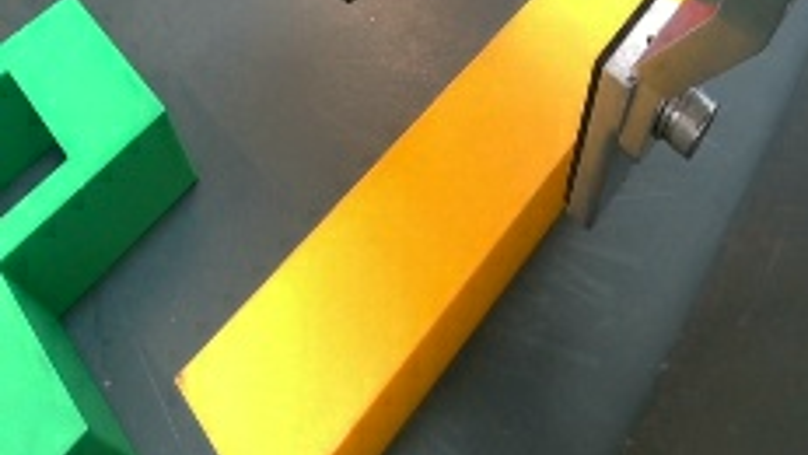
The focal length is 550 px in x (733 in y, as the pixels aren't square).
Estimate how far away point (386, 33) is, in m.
0.225
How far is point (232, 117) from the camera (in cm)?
20.7
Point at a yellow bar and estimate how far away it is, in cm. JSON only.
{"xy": [299, 393], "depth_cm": 12.7}
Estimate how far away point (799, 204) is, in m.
0.164
